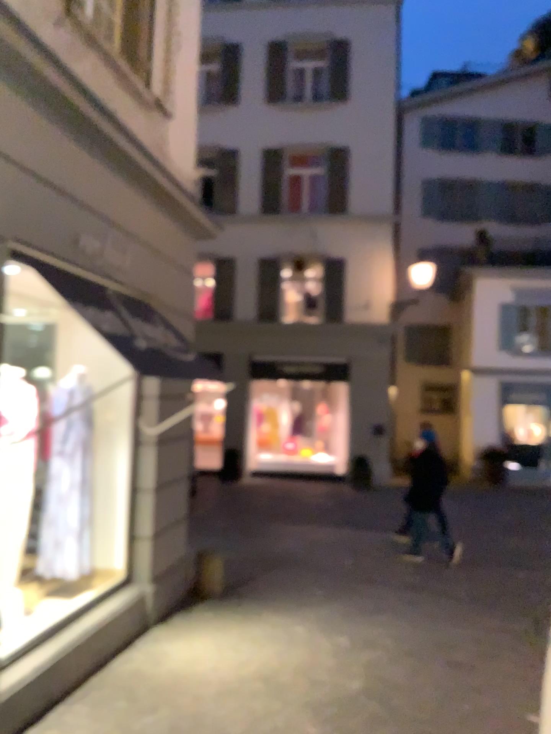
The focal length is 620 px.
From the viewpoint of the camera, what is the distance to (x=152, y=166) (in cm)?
495

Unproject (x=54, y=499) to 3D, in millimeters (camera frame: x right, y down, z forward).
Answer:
(-1697, 1081, 4820)

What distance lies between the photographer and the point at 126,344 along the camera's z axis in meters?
3.70

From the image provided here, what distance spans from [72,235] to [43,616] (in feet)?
8.42

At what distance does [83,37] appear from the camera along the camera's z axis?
4.14m

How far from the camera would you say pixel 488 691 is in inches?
169

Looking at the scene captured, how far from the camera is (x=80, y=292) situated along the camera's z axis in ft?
12.4

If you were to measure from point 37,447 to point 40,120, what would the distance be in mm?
2347

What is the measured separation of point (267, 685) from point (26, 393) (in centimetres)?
258

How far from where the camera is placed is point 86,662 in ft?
13.7

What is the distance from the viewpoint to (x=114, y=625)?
4.69 m

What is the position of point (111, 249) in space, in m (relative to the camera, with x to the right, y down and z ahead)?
(-1.16, -0.78, 4.46)

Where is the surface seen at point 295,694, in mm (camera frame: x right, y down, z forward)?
(140, 2207, 4113)

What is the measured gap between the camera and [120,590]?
16.2 ft

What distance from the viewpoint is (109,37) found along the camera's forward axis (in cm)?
452
